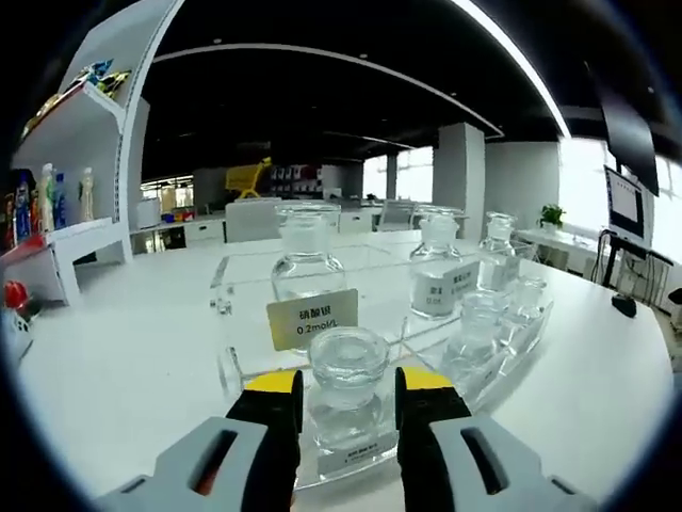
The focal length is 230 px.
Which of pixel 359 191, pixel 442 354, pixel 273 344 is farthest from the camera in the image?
pixel 359 191

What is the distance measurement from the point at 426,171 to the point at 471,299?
5.26 m

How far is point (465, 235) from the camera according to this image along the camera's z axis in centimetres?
377.8

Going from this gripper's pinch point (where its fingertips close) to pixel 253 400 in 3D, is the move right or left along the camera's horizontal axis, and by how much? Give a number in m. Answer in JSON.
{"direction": "left", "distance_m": 0.035}

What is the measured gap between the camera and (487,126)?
10.871 ft

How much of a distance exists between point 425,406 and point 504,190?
5.55 metres

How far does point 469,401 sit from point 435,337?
0.199ft

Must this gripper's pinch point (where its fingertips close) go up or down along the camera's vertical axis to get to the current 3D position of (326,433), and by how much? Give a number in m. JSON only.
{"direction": "down", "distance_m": 0.039}

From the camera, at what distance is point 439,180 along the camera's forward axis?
13.565ft

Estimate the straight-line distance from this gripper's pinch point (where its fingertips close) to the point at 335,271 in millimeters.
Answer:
45

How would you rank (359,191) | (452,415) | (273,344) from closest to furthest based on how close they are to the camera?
(452,415) < (273,344) < (359,191)

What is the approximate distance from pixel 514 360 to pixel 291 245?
0.24m

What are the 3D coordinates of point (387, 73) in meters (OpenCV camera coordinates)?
(0.517, -2.481, 2.198)

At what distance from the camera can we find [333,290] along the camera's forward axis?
12.5cm

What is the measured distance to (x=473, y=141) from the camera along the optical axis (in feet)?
11.31

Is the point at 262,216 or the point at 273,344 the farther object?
the point at 262,216

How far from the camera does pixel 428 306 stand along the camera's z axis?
0.16 m

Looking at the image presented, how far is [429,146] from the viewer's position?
4502 mm

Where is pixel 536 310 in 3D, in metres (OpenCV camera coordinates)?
(0.215, 0.058, 0.186)

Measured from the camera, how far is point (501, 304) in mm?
135

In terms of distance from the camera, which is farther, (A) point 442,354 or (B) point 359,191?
(B) point 359,191

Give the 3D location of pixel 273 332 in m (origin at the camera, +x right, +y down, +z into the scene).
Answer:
(-0.039, 0.038, 0.109)

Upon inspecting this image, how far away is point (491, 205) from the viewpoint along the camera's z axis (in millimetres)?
4398

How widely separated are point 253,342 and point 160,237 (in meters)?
3.33

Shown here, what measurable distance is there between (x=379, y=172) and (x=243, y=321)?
5.70 metres

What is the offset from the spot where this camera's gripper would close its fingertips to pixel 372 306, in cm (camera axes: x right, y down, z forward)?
(1.7, -2.1, 1.4)

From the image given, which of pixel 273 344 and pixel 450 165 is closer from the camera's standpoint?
pixel 273 344
